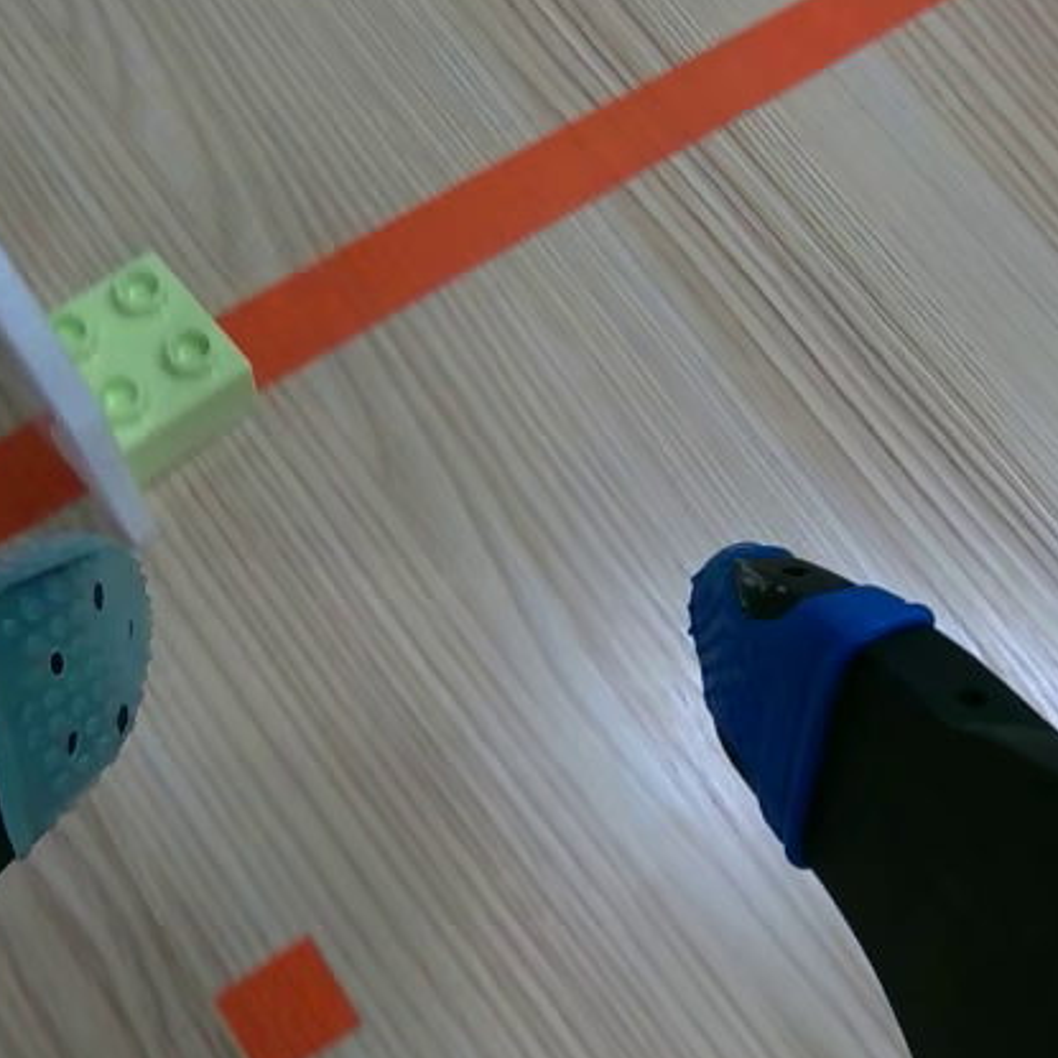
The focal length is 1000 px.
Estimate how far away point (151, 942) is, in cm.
18.3
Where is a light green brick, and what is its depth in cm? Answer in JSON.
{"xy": [172, 381], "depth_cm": 18.9}
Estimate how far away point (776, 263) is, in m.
0.23
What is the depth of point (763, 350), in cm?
22.7
